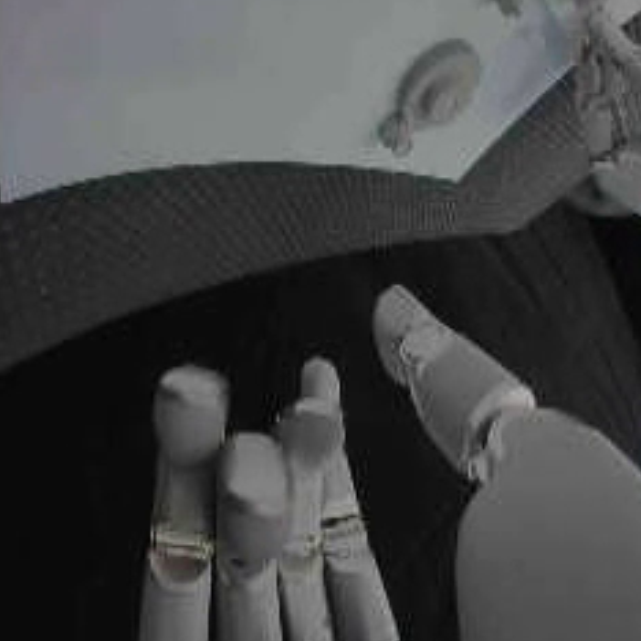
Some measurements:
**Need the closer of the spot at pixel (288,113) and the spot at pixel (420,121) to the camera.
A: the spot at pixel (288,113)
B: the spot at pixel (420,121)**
A: the spot at pixel (288,113)

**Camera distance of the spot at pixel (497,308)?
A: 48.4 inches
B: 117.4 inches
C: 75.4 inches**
A: 48.4 inches

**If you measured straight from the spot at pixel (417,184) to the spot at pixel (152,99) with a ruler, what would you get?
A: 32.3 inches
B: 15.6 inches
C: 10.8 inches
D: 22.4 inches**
C: 10.8 inches

